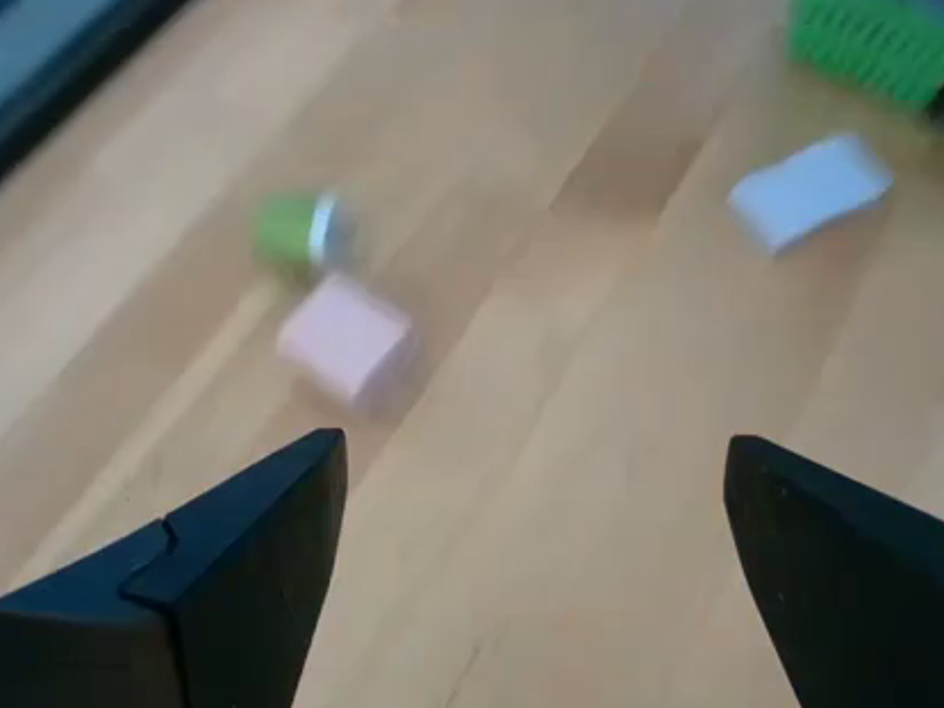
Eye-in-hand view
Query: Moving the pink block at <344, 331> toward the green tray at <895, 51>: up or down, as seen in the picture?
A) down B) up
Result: B)
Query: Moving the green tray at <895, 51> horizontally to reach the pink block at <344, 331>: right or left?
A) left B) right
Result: A)
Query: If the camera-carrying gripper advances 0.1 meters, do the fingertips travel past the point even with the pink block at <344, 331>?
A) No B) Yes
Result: A)
